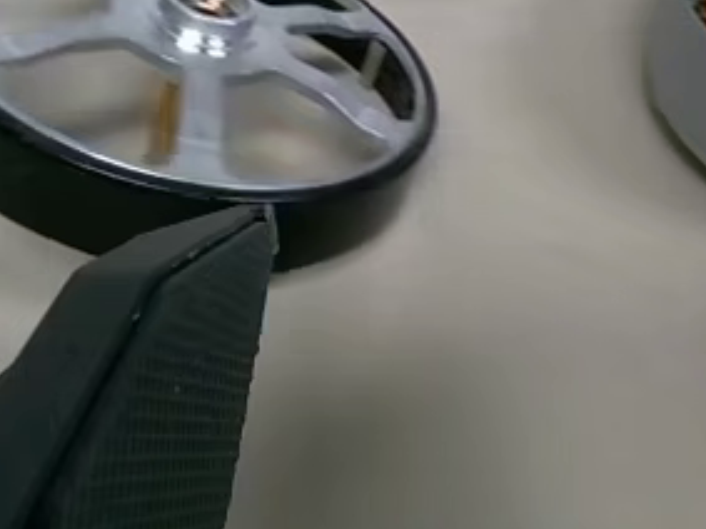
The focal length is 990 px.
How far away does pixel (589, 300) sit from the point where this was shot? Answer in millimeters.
about 161 mm
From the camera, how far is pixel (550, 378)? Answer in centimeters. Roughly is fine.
about 15 cm
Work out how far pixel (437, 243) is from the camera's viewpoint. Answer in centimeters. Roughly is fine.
about 17 cm
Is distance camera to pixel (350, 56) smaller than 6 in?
no
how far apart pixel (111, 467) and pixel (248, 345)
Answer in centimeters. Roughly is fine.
about 3 cm
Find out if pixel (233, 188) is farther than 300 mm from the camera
no
